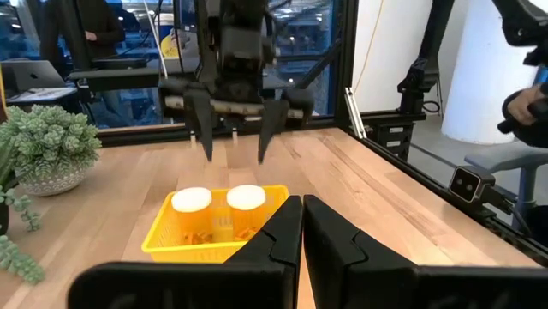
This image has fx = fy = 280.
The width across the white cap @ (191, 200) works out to two inches.
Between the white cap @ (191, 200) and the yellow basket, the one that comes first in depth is the yellow basket.
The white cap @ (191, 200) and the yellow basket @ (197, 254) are three inches apart.
